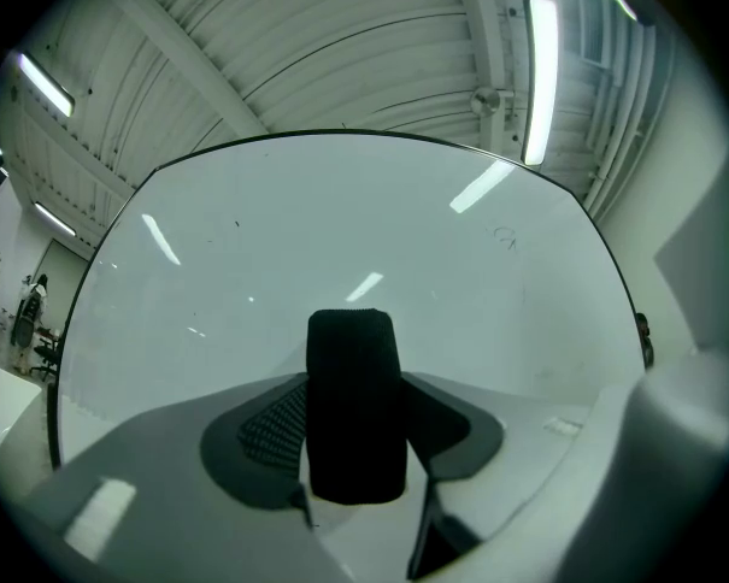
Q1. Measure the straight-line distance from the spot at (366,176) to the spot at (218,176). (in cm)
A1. ~21.6 cm

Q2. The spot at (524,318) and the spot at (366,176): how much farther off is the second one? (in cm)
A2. ~5.8 cm

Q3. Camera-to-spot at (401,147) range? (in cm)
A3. ~23.7 cm

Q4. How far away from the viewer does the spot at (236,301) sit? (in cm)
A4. ~12.5 cm

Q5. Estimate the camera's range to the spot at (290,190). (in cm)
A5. ~17.8 cm

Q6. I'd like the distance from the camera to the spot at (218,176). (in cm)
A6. ~19.2 cm

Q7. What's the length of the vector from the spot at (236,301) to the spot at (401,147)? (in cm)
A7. ~30.5 cm

